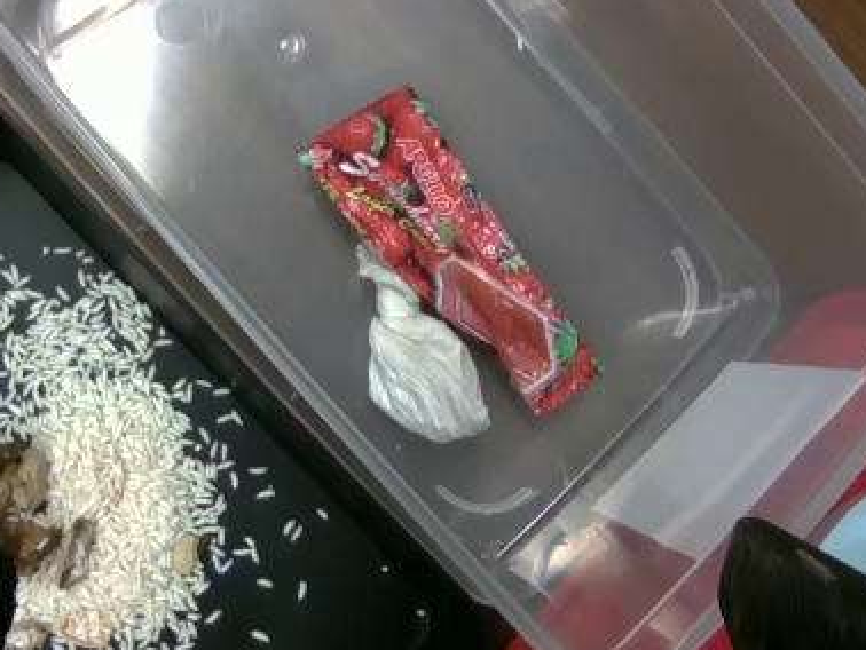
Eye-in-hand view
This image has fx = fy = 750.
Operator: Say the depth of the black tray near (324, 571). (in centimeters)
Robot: Maybe 27.5 centimeters.
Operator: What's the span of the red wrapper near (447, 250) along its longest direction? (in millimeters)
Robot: That's around 136 millimeters.
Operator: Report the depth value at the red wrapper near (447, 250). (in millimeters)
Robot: It's about 277 millimeters away.
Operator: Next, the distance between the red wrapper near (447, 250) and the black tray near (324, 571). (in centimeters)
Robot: Roughly 12.7 centimeters.
